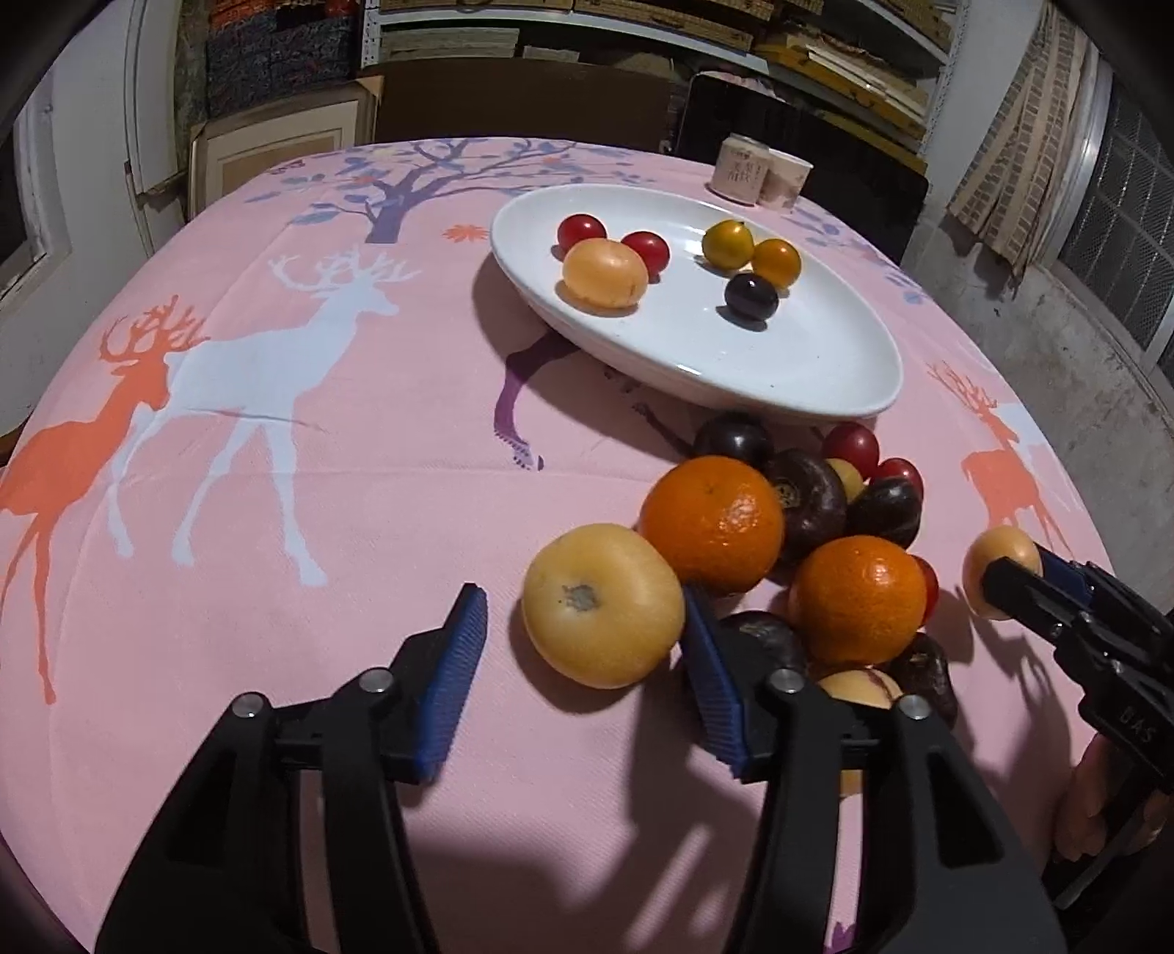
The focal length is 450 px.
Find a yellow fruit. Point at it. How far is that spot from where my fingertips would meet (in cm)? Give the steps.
Where the fingertips would meet: pixel (579, 601), depth ~ 13.1 cm
Yellow fruit: pixel (602, 605), depth ~ 10.3 cm
Forward = object depth - fingertip depth = 10.3 - 13.1 = -2.8 cm
Right of the fingertips ~ 0.6 cm
Down from the fingertips ~ -0.6 cm
Straight-line distance = sqrt(forward**2 + right**2 + down**2) = sqrt((-2.8)**2 + 0.6**2 + (-0.6)**2) = 2.9 cm
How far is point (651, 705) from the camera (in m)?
0.118
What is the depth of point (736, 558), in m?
0.119
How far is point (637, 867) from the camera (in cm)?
8.8
